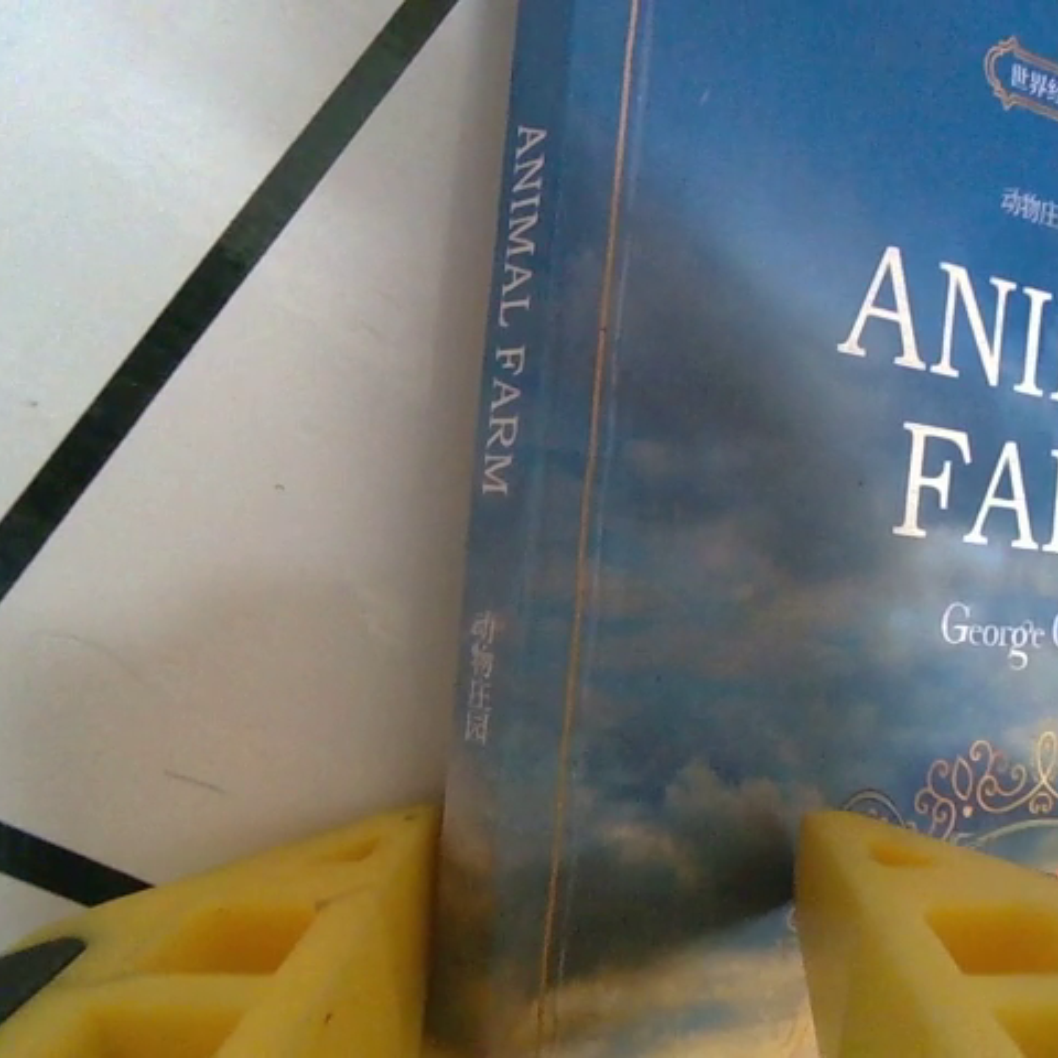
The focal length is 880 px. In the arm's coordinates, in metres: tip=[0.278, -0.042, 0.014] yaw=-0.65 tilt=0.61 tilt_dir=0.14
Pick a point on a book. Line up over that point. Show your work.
Book: at (895, 452)
Spot straight below the gripper: (623, 851)
Offset right in the image ≈ 0.030 m
Offset up in the image ≈ 0.043 m
Image right, in the arm's axes = (cos(yaw), sin(yaw)) = (cos(-0.65), sin(-0.65)) = (0.796, -0.605)
Image up, in the arm's axes = (-sin(yaw), cos(yaw)) = (0.605, 0.796)
Move = offset right × image right + offset up × image up = 0.030 × (0.796, -0.605) + 0.043 × (0.605, 0.796) = (0.050, 0.016) m
Target = tip + move = (0.278, -0.042) + (0.050, 0.016) = (0.328, -0.026) m
Length of the move = √(0.050² + 0.016²) = 0.052 m
Lined up to begin with (within 0.02 m)? 0.052 ≥ 0.02, so no
